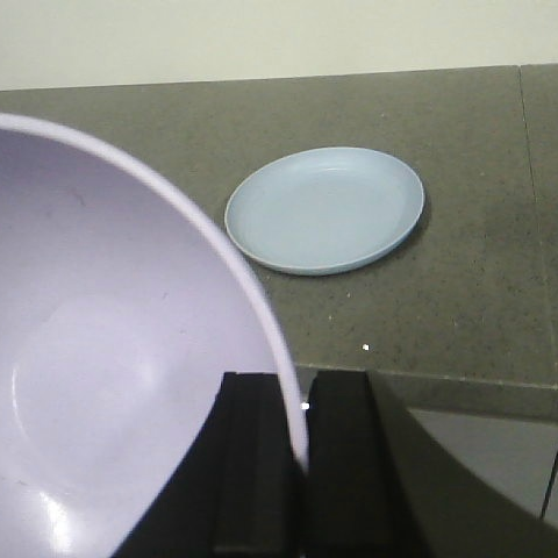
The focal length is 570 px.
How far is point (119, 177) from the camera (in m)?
0.133
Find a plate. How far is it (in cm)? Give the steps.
Location: (321, 212)
Endpoints: (226, 225), (424, 197)
Size in pixels = sqrt((424 - 226)^2 + (225 - 197)^2) = 200 px
True size ≈ 22.0 cm
Depth = focal length * true size / size in pixels = 570 * 22.0 / 200 = 62.7 cm
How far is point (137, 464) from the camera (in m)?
0.169
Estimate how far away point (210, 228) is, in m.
0.112
